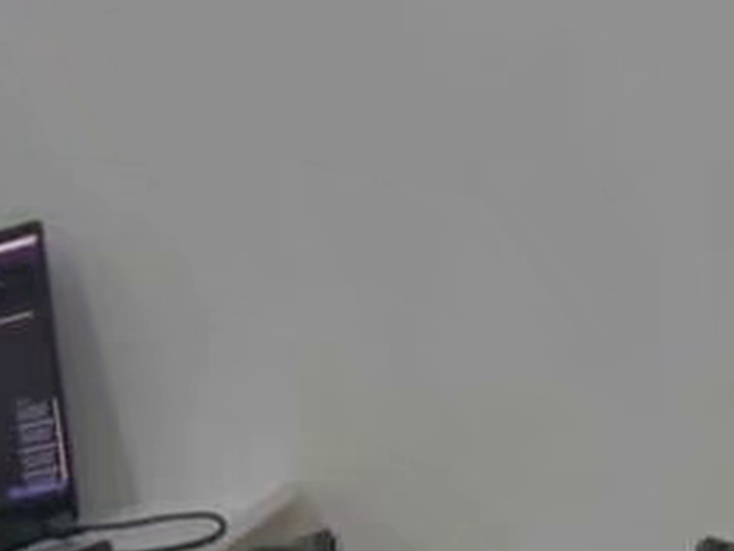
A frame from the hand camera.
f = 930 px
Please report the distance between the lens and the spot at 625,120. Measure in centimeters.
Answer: around 68.3 cm
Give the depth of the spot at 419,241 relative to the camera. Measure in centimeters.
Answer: around 74.1 cm
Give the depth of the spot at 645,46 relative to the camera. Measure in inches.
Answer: around 26.7 in
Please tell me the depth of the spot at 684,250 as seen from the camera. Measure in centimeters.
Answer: around 66.7 cm
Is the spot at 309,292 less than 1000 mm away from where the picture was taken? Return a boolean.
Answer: true
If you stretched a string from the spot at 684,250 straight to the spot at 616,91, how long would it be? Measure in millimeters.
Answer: around 129 mm
